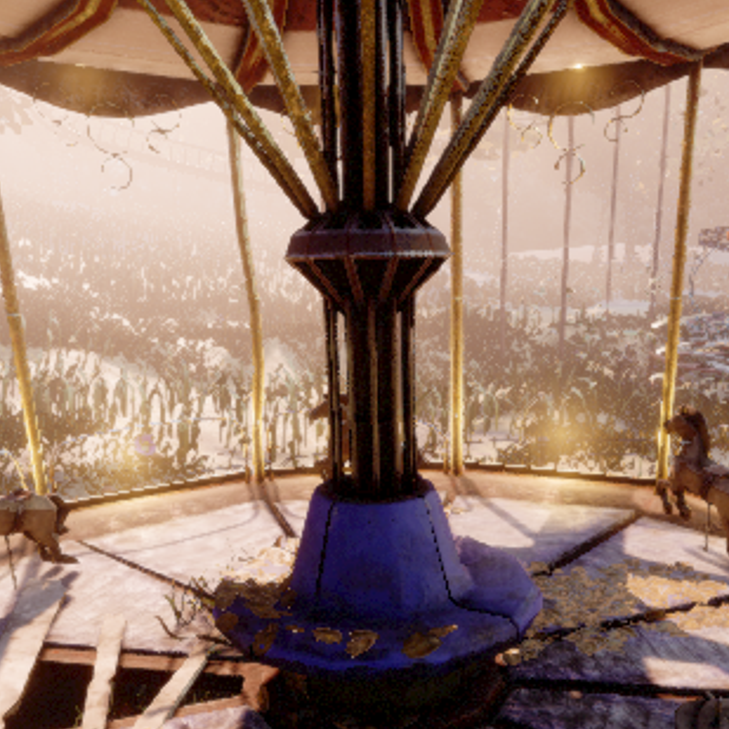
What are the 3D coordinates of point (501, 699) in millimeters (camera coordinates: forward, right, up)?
(3498, 684, -1676)

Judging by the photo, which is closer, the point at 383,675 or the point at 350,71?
the point at 383,675

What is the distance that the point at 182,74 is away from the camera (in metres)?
6.30

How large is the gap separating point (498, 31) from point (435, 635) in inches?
159

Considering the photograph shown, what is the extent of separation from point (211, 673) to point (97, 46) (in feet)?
13.3

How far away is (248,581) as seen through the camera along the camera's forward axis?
3.72 m

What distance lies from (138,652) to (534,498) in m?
3.84

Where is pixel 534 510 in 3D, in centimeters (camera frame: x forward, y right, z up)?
(634, 148, -129)

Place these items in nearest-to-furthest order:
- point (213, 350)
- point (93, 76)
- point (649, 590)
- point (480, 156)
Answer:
point (649, 590) → point (93, 76) → point (213, 350) → point (480, 156)

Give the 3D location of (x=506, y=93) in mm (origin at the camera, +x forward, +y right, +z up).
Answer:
(3462, 616, 1114)

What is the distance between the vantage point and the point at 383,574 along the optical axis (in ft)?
10.8

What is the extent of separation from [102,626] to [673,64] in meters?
5.87

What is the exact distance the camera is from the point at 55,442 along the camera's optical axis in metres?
12.2

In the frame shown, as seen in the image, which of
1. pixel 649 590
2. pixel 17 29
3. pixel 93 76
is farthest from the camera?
pixel 93 76

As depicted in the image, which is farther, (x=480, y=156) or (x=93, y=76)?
(x=480, y=156)

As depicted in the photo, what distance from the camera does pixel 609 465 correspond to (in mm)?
12614

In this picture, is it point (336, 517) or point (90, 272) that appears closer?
point (336, 517)

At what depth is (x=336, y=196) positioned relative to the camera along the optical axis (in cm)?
324

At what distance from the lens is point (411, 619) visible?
324cm

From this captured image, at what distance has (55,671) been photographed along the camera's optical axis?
4105 mm

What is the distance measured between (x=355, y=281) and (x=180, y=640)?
94.0 inches

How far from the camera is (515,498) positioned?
675 centimetres

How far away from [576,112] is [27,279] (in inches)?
1223
